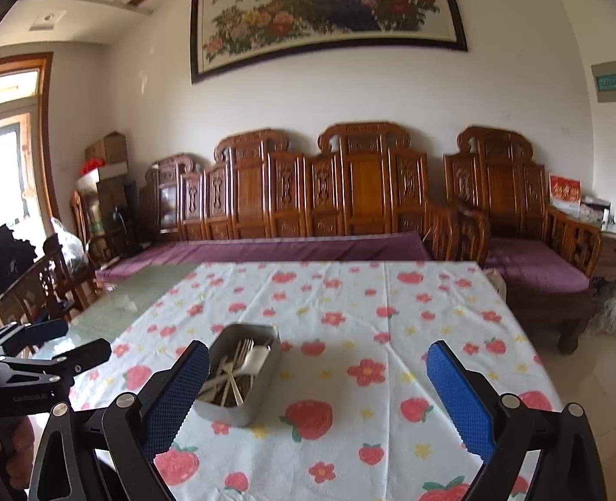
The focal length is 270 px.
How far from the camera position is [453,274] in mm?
726

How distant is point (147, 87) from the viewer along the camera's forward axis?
160.5 cm

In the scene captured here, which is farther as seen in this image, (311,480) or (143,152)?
(143,152)

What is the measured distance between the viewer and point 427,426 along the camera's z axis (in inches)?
11.96

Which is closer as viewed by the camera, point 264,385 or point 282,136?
point 264,385

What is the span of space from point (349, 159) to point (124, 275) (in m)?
1.49

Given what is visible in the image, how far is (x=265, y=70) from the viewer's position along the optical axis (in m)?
1.41

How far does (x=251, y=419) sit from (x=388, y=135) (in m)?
1.46

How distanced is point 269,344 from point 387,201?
1.14 metres

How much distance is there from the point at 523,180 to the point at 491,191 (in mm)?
246

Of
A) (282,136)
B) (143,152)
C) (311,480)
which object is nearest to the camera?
(311,480)

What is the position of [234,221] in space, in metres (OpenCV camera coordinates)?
(-0.469, -0.189, 1.675)

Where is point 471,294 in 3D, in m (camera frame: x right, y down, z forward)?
(0.435, 0.110, 0.612)

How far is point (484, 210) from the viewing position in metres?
1.27

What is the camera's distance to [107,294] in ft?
2.81

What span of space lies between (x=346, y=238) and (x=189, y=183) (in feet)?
3.84

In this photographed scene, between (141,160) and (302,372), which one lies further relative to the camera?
(141,160)

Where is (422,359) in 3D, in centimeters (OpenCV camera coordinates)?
(21.4, 20.1, 43.8)

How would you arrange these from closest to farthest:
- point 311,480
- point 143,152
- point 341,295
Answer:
point 311,480 → point 341,295 → point 143,152

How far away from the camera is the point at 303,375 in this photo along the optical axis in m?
0.45

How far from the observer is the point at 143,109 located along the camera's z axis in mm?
1681

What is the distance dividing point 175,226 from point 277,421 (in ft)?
5.86

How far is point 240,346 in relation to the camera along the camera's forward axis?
52.6 centimetres
